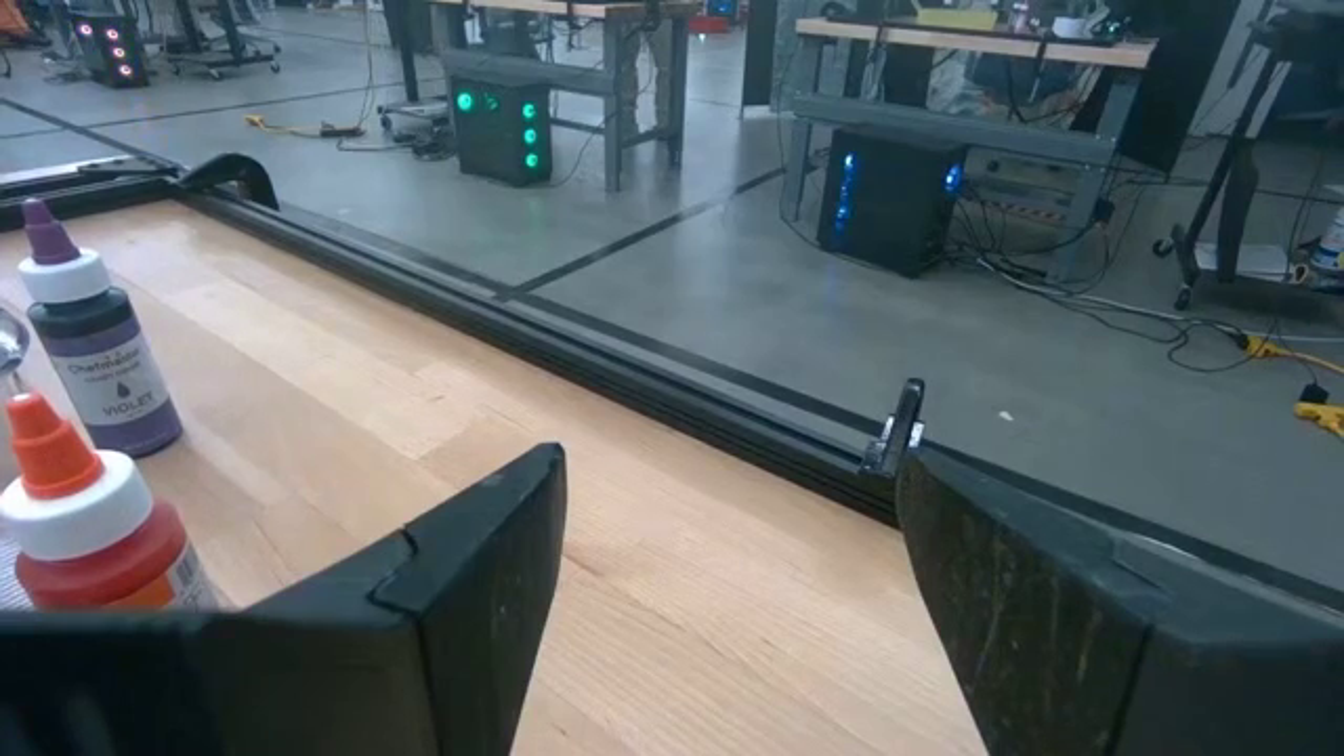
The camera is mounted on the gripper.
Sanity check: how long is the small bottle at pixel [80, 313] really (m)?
0.118 meters
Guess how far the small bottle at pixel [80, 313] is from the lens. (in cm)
28.7 centimeters
